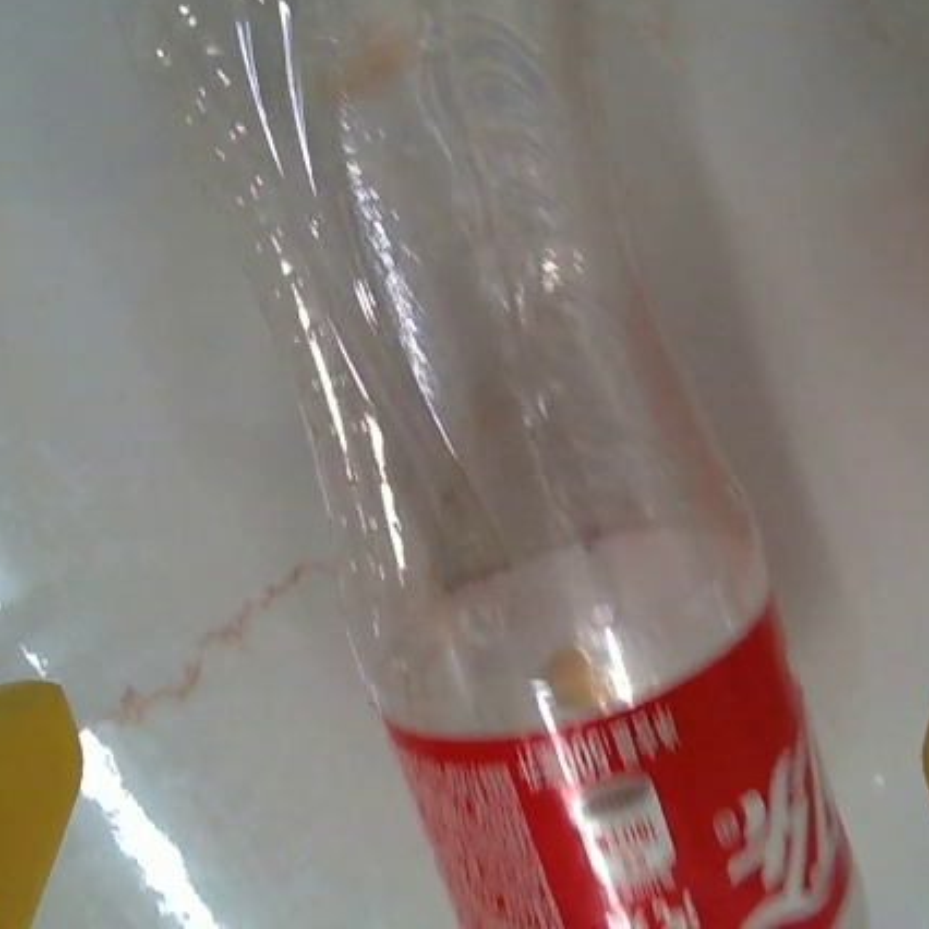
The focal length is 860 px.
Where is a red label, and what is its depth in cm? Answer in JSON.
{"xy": [677, 810], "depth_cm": 10.1}
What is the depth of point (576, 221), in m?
0.153
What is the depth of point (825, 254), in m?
0.159
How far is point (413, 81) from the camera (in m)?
0.147
